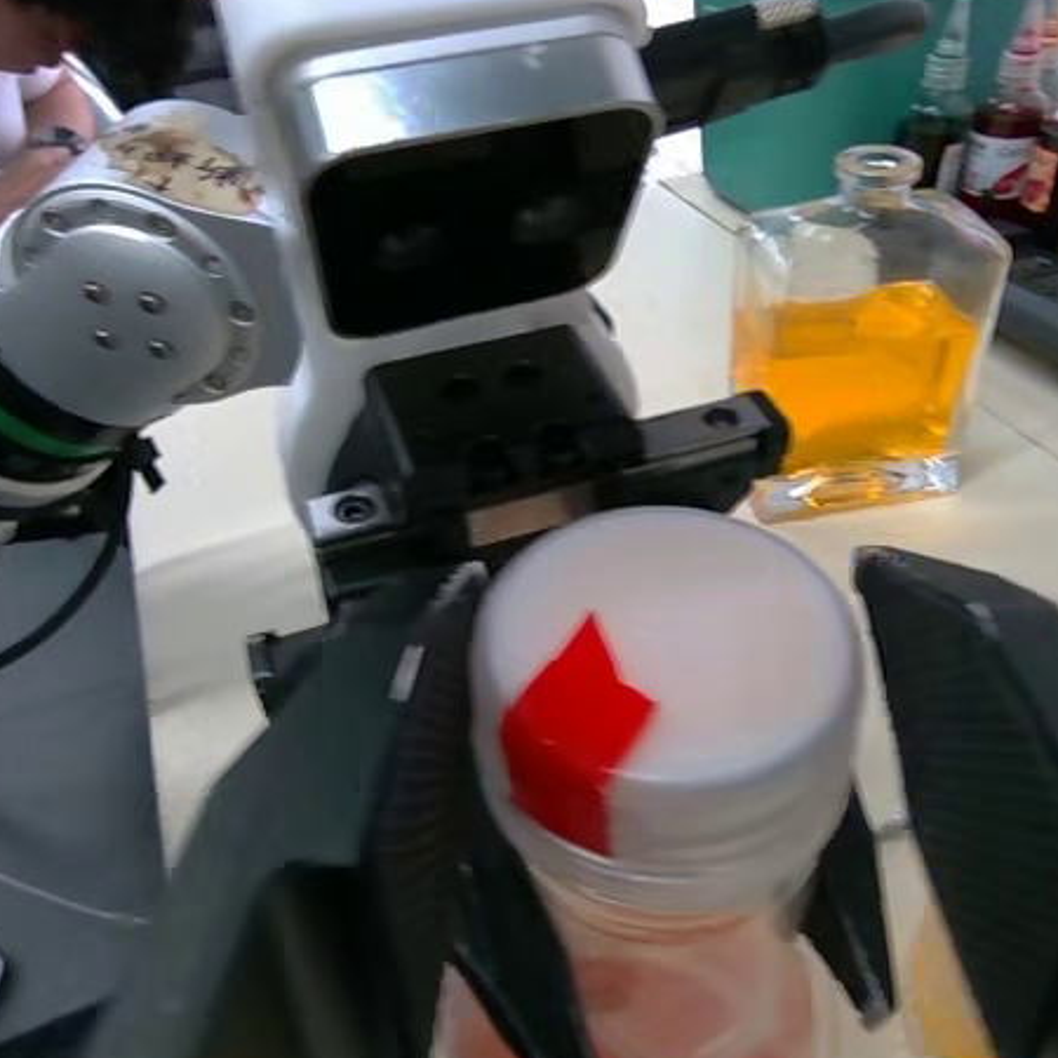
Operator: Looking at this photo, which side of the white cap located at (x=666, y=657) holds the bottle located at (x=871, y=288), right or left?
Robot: right
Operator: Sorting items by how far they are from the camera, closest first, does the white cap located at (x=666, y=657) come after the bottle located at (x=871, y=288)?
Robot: no
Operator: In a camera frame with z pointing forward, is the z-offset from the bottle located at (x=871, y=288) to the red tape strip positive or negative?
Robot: negative
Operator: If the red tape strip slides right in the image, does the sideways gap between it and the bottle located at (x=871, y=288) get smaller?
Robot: yes
